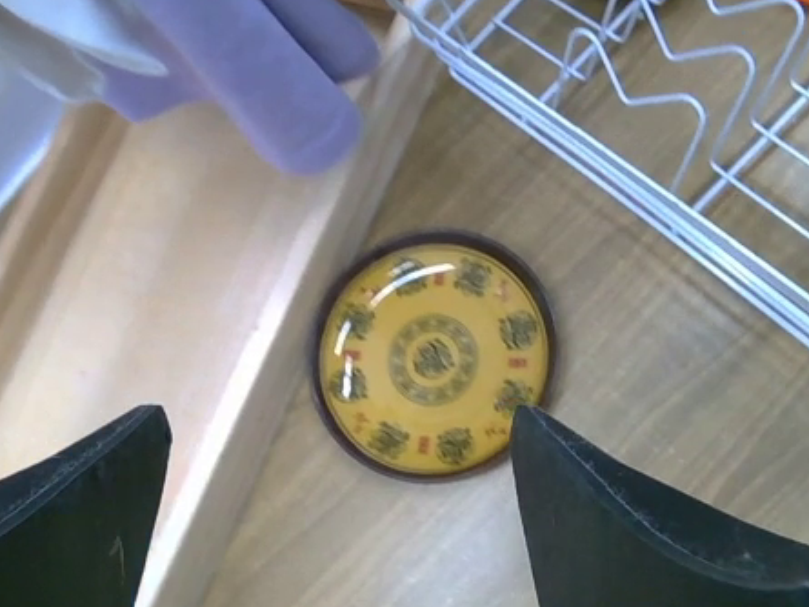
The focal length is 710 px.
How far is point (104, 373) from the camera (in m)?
0.51
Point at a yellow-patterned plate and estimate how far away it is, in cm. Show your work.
Pixel: (439, 342)
Edge pixels: (434, 233), (434, 477)
Size in pixels = 477 − 233 = 244 px
Physical size ≈ 14.6 cm
Depth = focal length × physical size / size in pixels = 710 × 14.6 / 244 = 42.5 cm
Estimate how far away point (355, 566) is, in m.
0.42
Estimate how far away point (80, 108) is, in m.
0.51
